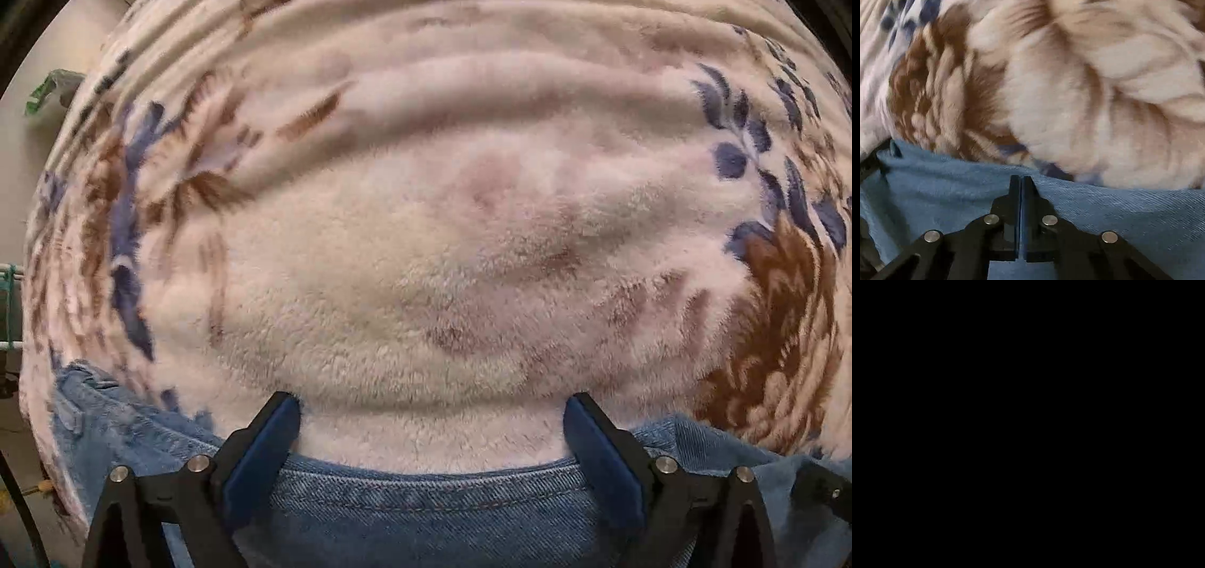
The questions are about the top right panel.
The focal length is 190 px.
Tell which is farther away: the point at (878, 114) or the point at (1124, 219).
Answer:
The point at (878, 114) is further.
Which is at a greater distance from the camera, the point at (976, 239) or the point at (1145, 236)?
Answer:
I'd go with the point at (1145, 236).
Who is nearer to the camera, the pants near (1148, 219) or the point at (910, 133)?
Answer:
Should be the pants near (1148, 219).
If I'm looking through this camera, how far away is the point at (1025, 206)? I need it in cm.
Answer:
Close to 9.3cm.
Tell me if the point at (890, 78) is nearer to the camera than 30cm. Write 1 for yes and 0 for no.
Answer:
1
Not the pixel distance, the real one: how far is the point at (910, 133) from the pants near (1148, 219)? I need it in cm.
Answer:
Roughly 20.9cm in a straight line.
